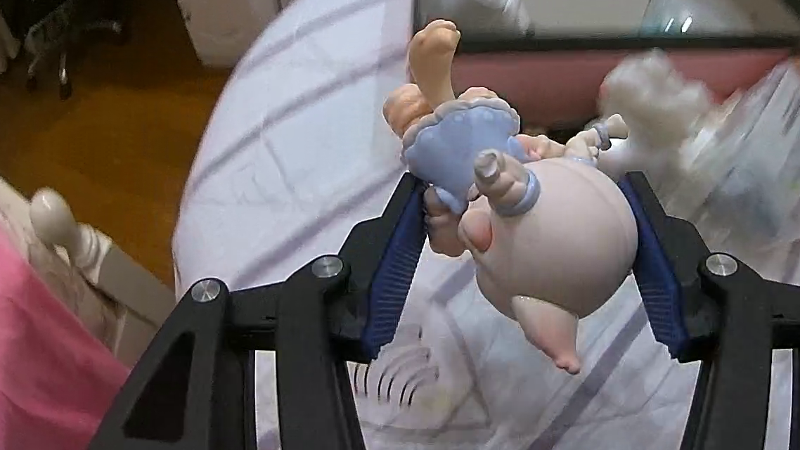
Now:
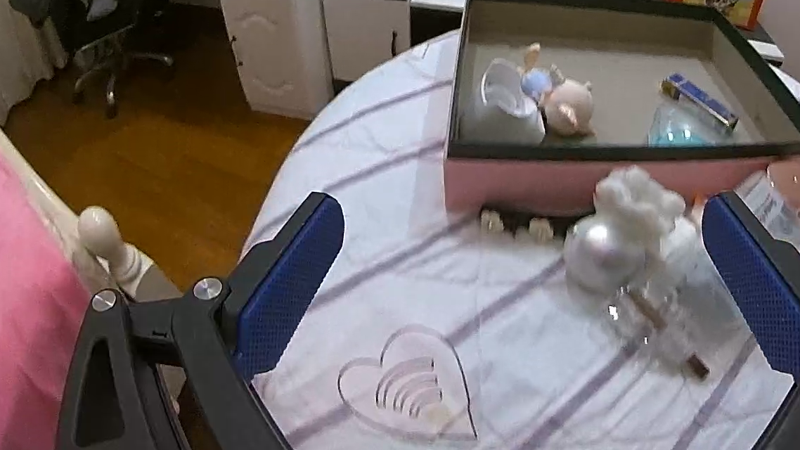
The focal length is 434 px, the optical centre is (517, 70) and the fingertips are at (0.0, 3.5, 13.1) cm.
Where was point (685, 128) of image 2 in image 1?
[681, 21]
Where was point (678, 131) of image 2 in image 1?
[674, 24]
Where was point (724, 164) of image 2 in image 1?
[737, 57]
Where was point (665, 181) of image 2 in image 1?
[686, 71]
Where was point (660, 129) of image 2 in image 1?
[654, 23]
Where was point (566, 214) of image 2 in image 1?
[561, 123]
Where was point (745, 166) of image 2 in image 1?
[759, 62]
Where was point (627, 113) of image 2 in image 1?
[614, 11]
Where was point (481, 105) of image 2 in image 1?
[450, 0]
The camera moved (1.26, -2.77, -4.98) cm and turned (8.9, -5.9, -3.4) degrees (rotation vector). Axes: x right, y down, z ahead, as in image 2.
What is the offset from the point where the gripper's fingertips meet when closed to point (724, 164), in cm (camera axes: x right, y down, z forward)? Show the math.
Match in image 1: (737, 57)
Lens distortion: noticeable, but triangulation still works here
Without the rotation = (737, 57) rotated by (-8.9, 5.9, 3.4) degrees = (798, 141)
Disparity in x = 798 - 724 = 74 px
Pixels from centre = 798 - 517 = 281 px
Depth = (focal length · move right - pixels from centre · move ahead) / disparity = (434 · 1.26 - 281 · (-4.98)) / 74 = (546.84 - (-1399.38)) / 74 = 1946.22 / 74 = 26.3 cm
Right of the camera ≈ 13.8 cm
Down from the camera ≈ 6.3 cm
From the fingertips = (right, down, depth) - fingertips = (13.8, 6.3, 26.3) - (0.0, 3.5, 13.1) = (13.8, 2.8, 13.2) cm
Between the fingers? no
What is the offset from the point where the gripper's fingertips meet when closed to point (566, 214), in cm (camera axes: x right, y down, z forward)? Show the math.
Match in image 1: (561, 123)
Lens distortion: small
Without the rotation = (561, 123) rotated by (-8.9, 5.9, 3.4) degrees = (604, 199)
Disparity in x = 604 - 566 = 38 px
Pixels from centre = 604 - 517 = 87 px
Depth = (focal length · move right - pixels from centre · move ahead) / disparity = (434 · 1.26 - 87 · (-4.98)) / 38 = (546.84 - (-433.26)) / 38 = 980.1 / 38 = 25.8 cm
Right of the camera ≈ 3.0 cm
Down from the camera ≈ 9.0 cm
From the fingertips = (right, down, depth) - fingertips = (3.0, 9.0, 25.8) - (0.0, 3.5, 13.1) = (3.0, 5.5, 12.7) cm
Between the fingers? no
